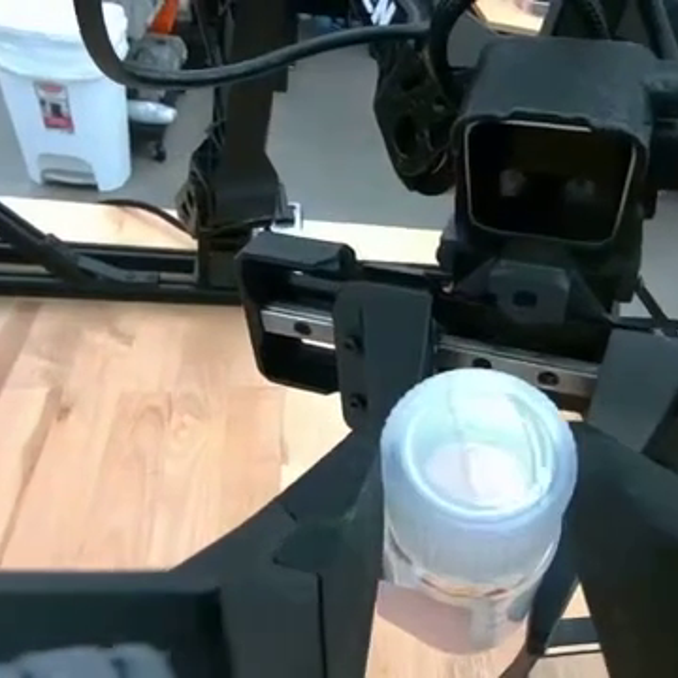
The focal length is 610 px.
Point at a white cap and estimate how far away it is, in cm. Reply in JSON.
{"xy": [479, 454], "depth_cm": 9.7}
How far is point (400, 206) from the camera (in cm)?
262.2
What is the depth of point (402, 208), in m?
2.611
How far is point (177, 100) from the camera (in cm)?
294.9
